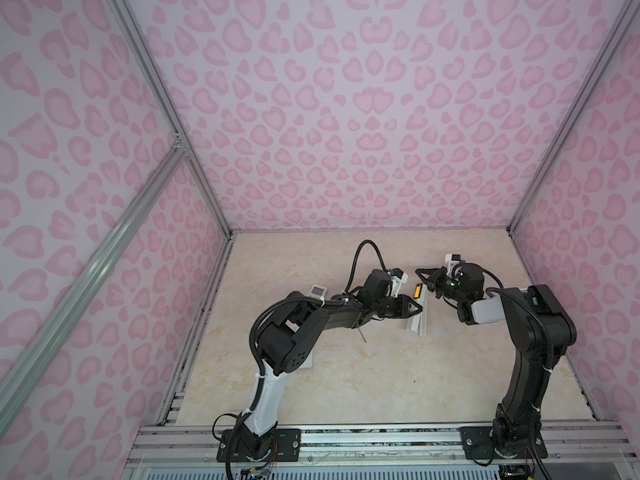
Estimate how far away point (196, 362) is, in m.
0.90
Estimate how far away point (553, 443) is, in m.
0.76
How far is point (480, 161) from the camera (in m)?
1.03
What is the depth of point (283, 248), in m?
1.18
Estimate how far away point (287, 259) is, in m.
1.14
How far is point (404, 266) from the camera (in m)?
1.12
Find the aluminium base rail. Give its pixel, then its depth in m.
(601, 443), 0.764 m
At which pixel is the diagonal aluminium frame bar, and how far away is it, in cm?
(56, 322), 53.5 cm
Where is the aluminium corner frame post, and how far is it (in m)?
(128, 25), 0.704 m
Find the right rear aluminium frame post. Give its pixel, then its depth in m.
(620, 27), 0.727 m
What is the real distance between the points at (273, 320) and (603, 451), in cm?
87.2
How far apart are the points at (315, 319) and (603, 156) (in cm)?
89.9
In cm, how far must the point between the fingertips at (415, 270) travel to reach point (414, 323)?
18.4
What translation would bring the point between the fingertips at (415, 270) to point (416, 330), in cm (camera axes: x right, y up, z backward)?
-2.0, -17.2, 10.4
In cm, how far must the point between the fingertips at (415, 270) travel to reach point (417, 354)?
26.4
